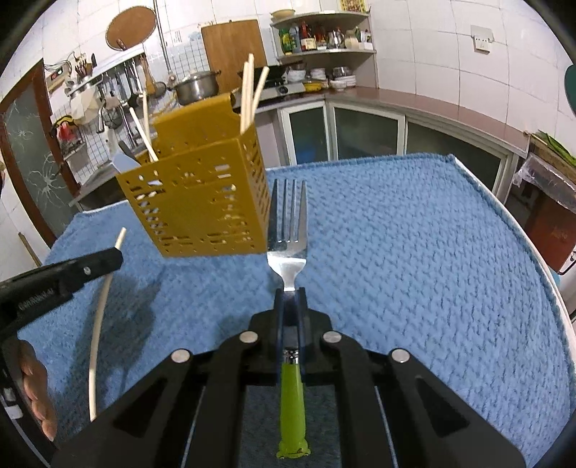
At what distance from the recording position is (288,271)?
0.146 metres

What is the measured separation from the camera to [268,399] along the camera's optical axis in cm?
13.3

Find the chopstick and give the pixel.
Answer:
(99,316)

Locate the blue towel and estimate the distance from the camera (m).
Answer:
[413,252], 0.213 m

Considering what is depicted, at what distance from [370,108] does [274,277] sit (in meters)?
1.037

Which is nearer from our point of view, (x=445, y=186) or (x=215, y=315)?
(x=215, y=315)

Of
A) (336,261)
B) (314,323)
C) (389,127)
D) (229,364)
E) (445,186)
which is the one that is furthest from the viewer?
(389,127)

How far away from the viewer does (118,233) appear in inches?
13.21

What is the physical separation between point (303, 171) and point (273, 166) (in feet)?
3.260

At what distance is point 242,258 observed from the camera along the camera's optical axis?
0.245m

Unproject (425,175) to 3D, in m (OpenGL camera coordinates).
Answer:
(0.236, 0.106, -0.319)

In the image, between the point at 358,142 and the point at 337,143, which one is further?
the point at 337,143

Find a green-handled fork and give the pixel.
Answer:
(288, 230)

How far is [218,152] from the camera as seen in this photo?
0.557 ft

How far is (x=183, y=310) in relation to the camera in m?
0.201

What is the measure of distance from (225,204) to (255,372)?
167 mm

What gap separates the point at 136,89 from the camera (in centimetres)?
91.6

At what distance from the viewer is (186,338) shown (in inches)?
6.99

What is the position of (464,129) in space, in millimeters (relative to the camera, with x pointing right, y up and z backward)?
(641, 389, -546)

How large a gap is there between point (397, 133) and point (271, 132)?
2.247 feet
